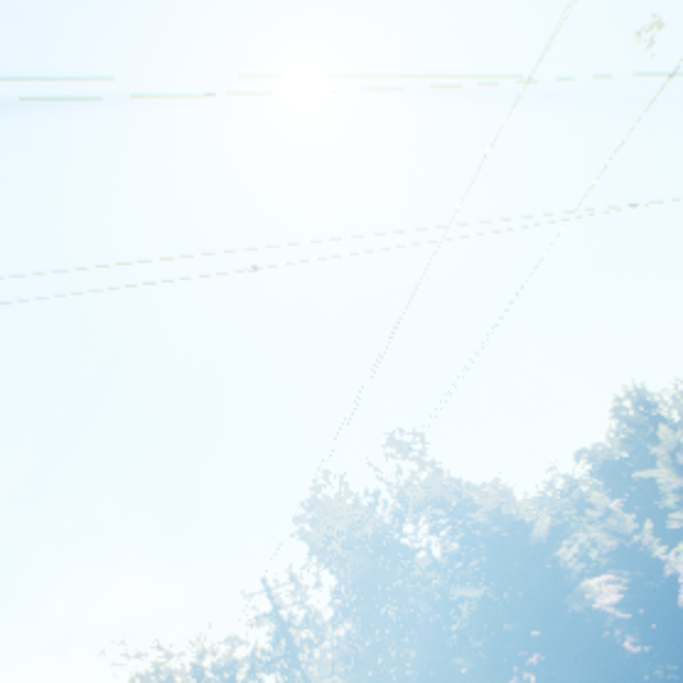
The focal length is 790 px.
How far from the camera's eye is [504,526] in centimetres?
2482

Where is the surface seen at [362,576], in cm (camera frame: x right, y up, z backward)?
(70, -774, -2446)

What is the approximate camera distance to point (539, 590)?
74.5 feet

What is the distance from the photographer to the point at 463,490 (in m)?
27.4

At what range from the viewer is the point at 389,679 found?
26.4 m

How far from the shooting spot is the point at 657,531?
75.6 metres

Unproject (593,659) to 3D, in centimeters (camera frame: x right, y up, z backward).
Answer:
(737, -933, -2133)

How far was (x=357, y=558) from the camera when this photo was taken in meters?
24.8

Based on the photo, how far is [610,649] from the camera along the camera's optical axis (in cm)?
2156

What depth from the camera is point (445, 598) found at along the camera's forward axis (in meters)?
25.5

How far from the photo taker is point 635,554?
81.1ft
